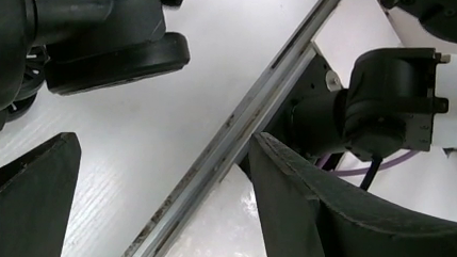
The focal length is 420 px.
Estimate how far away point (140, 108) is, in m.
0.342
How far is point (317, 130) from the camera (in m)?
0.409
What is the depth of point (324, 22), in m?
0.530
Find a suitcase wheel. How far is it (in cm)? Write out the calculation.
Location: (114, 59)
Opposite edges: (47, 80), (187, 49)
Span in the image = √((187 - 47)² + (80 - 49)²) = 143 px
Actual span ≈ 4.6 cm
Depth = focal length × actual span / span in the image = 420 × 4.6 / 143 = 13.5 cm
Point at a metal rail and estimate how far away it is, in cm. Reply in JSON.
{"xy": [229, 153], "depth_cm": 39.1}
